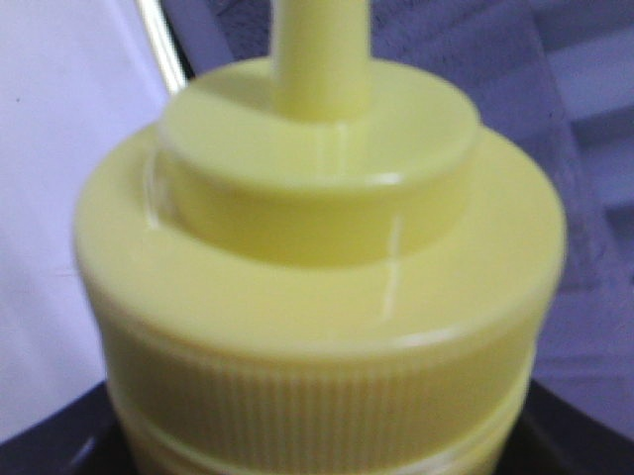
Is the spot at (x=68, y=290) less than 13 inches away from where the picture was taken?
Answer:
yes
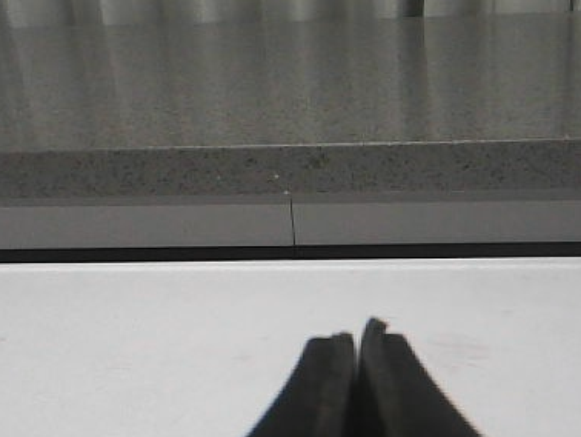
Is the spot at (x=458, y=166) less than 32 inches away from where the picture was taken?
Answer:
yes
